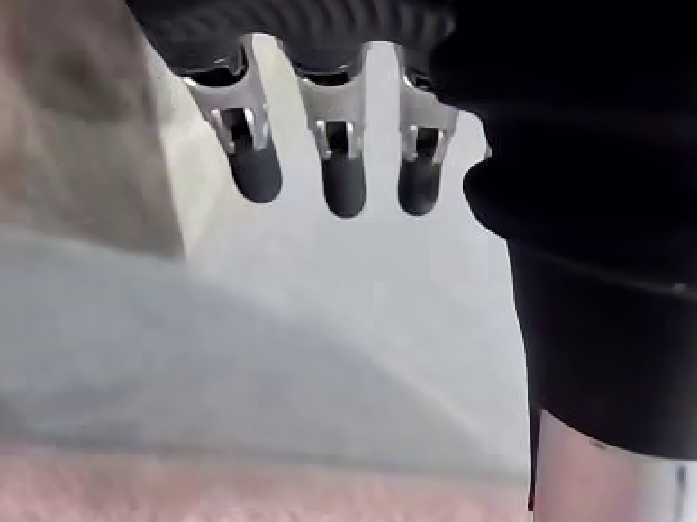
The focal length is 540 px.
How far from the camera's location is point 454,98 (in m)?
0.065

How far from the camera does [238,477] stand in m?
0.185

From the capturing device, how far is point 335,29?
82 millimetres

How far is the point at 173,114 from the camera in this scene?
205 millimetres

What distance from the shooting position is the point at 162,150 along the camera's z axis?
210 millimetres

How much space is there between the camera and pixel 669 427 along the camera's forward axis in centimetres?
6.0

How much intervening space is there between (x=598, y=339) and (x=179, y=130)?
185mm

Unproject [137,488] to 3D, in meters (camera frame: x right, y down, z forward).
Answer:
(-0.068, 0.074, 0.175)

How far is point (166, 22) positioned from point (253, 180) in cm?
7.8

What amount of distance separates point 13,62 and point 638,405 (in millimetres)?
207

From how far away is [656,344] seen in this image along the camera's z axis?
0.057 m

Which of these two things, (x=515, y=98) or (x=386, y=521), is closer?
(x=515, y=98)

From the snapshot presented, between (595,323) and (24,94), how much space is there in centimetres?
20.3

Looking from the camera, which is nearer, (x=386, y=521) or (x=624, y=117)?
(x=624, y=117)

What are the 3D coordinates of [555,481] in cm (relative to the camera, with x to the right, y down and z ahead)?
(3.0, 3.2, 7.3)

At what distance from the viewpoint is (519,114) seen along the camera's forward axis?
0.058 metres

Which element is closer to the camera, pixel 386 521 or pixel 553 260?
pixel 553 260

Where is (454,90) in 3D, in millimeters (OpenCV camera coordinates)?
(12, -19, 64)

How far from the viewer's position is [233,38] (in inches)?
3.87

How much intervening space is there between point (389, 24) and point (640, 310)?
48mm
